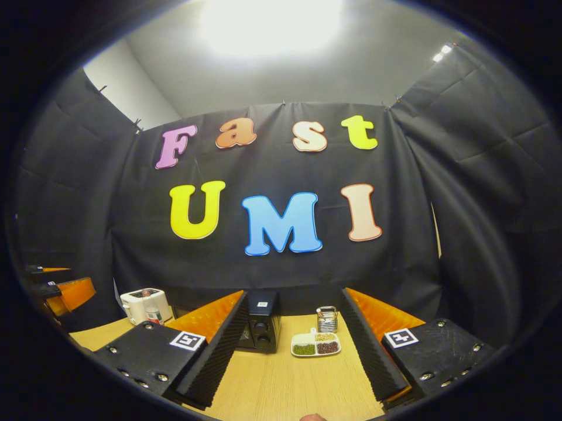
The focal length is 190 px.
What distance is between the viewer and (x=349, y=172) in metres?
0.84

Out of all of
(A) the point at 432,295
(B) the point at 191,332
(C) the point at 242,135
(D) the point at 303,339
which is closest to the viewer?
(B) the point at 191,332

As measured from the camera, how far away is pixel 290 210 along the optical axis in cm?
80.5

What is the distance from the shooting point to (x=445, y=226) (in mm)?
614

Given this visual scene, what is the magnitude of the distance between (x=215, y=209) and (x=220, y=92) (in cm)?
172.8

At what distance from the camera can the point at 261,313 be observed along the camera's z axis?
17.57 inches

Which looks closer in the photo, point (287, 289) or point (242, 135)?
point (287, 289)

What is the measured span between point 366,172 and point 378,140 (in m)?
0.28

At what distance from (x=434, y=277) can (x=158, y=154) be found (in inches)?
69.38

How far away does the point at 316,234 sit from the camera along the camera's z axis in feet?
2.54

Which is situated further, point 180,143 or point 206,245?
point 180,143

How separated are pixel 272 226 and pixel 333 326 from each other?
51.6cm

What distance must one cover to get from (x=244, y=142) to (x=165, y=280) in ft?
3.10

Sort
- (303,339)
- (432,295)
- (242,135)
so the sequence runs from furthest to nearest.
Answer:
(242,135) > (432,295) > (303,339)

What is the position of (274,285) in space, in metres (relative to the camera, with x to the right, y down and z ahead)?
(-0.032, 0.358, 0.738)

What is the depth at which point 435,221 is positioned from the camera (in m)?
0.69

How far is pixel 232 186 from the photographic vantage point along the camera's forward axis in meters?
0.87

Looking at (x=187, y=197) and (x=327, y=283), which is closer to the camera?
(x=327, y=283)

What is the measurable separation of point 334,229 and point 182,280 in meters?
0.78

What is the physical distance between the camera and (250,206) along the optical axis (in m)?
0.83

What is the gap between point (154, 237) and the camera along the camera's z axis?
843 mm

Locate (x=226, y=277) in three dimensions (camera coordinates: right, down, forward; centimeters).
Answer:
(-24.8, 33.7, 76.6)

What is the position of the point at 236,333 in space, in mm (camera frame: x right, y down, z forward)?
(-32, 95, 100)
